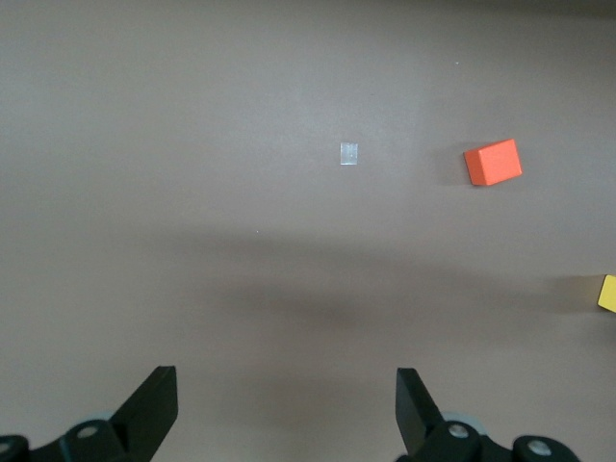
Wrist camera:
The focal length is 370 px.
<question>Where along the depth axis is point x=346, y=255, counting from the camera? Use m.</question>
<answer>0.547 meters</answer>
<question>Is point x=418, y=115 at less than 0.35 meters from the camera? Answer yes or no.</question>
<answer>no</answer>
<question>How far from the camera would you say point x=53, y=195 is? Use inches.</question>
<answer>20.9 inches</answer>
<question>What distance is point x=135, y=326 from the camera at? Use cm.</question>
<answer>56.5 centimeters</answer>
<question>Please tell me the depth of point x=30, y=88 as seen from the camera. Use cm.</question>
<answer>50.6 centimeters</answer>
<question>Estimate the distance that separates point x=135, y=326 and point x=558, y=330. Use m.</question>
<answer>0.647 meters</answer>
